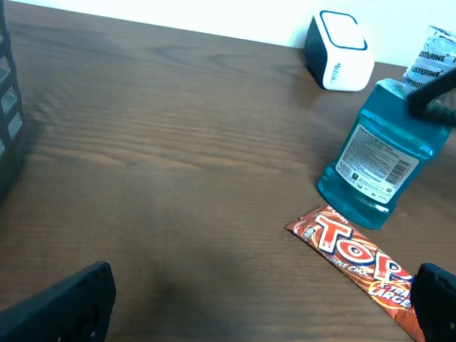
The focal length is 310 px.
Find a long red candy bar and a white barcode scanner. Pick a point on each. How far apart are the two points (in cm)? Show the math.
Long red candy bar: pixel (321, 228), depth ~ 28.3 cm
White barcode scanner: pixel (338, 52), depth ~ 46.4 cm
Gap in the image plane ~ 24.0 cm
Depth gap = 46.4 - 28.3 = 18.1 cm
Distance = sqrt(gap in the image plane**2 + depth gap**2) = sqrt(24.0**2 + 18.1**2) = 30.1 cm
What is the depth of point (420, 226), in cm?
33.1
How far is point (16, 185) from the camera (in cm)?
25.9
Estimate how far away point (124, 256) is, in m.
0.237
